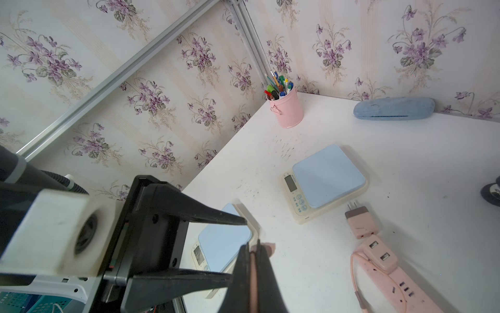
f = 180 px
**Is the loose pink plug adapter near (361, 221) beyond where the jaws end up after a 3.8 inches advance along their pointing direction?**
yes

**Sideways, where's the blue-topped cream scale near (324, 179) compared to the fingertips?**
6 inches right

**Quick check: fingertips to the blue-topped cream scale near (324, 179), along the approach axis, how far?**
11 inches

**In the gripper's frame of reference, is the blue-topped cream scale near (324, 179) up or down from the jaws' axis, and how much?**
5 inches down

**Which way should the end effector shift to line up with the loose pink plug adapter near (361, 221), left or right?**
right

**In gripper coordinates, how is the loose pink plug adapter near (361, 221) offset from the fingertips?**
8 inches right; 6 inches down; 7 inches forward

